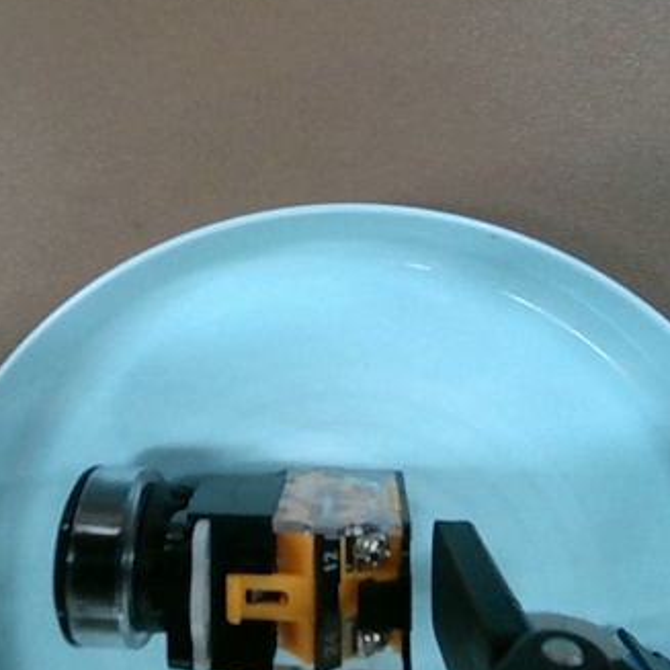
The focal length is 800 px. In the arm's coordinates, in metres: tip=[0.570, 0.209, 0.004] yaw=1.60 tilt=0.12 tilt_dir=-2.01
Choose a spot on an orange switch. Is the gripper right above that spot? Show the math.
Orange switch: pixel (246, 582)
Going straight down, the gripper lands at: (202, 540)
Error right in the picture ≈ 0.011 m
Error up in the picture ≈ 0.001 m
Picture right, in the arm's axes = (cos(yaw), sin(yaw)) = (cos(1.60), sin(1.60)) = (-0.029, 1.000)
Picture up, in the arm's axes = (-sin(yaw), cos(yaw)) = (-1.000, -0.029)
Move = error right · picture right + error up · picture up = 0.011 · (-0.029, 1.000) + 0.001 · (-1.000, -0.029) = (-0.001, 0.011) m
New position = tip + move = (0.570, 0.209) + (-0.001, 0.011) = (0.569, 0.220) m
Distance to move = √((-0.001)² + 0.011²) = 0.011 m
Lined up (within 0.02 m)? 0.011 < 0.02, so yes
